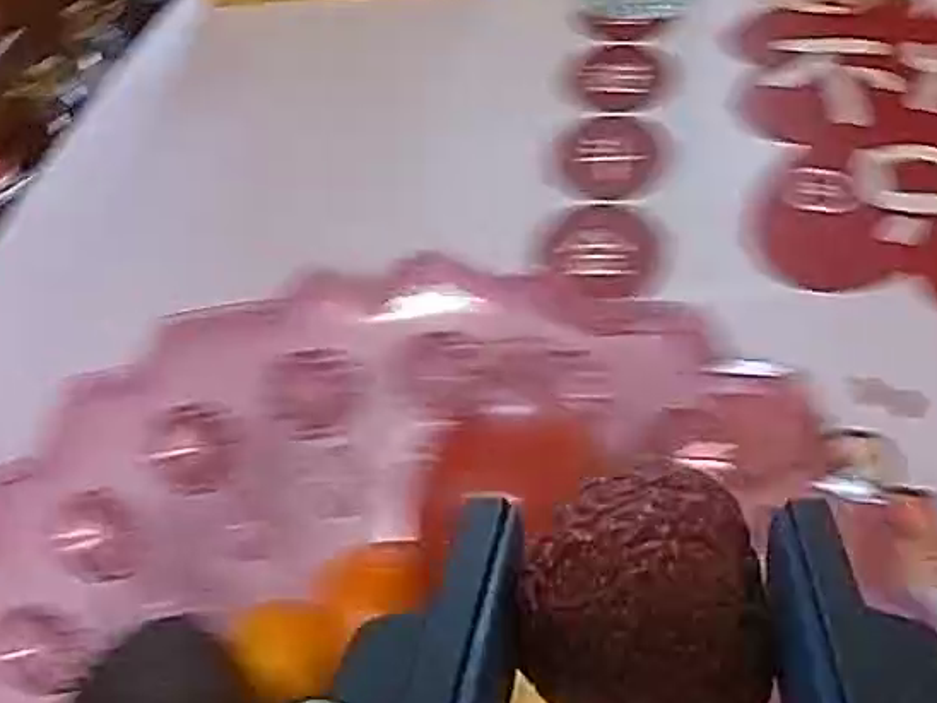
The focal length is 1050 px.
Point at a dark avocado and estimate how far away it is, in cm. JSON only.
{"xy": [158, 702], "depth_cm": 23.2}
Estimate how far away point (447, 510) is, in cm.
26.3
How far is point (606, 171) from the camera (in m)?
0.483
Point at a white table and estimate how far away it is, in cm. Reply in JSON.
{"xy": [363, 120], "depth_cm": 52.3}
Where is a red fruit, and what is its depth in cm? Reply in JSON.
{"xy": [508, 454], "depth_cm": 26.9}
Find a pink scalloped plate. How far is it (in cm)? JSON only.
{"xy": [158, 462], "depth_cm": 31.0}
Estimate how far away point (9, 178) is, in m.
1.391
